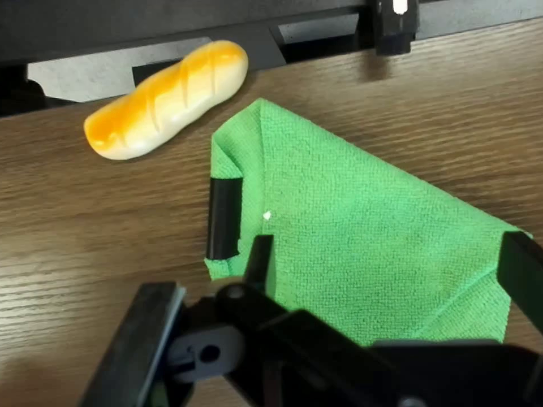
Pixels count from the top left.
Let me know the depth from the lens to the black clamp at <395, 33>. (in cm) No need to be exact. approximately 21 centimeters
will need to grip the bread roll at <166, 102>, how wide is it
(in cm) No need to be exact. approximately 3 centimeters
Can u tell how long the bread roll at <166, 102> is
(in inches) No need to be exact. approximately 4 inches
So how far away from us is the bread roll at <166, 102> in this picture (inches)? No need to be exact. approximately 9 inches
